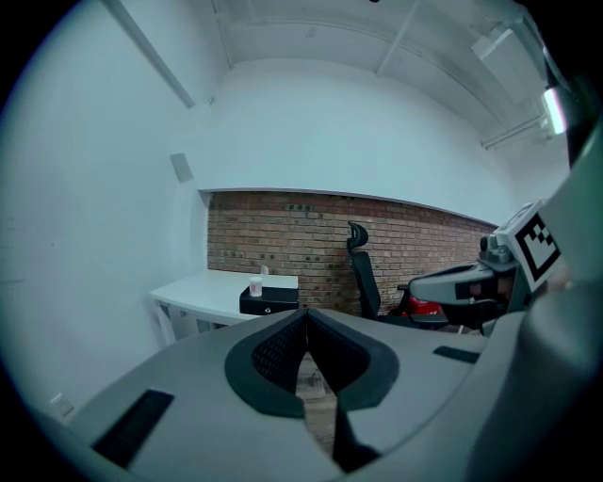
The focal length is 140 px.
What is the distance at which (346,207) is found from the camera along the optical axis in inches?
44.81

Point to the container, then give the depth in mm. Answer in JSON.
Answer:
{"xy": [254, 283], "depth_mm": 556}

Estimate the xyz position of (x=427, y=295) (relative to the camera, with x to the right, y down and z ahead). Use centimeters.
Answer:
(14.9, 6.7, 13.3)

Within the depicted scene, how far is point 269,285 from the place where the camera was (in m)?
0.884

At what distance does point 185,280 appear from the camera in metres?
0.777

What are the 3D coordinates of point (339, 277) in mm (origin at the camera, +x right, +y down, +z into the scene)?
(303, 312, 1146)

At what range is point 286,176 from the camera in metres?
0.963

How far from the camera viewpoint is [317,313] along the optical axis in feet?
0.330

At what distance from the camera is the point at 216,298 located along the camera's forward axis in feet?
2.020

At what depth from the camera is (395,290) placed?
3.846ft

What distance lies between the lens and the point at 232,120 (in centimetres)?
91.1

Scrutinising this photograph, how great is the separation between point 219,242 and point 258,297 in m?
0.782

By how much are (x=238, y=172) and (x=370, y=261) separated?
4.182 feet

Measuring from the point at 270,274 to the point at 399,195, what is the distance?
1.231 meters

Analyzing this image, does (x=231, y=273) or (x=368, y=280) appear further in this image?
(x=231, y=273)

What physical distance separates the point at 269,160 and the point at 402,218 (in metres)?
1.249

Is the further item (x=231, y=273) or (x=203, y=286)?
(x=231, y=273)

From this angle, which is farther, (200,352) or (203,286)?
(203,286)
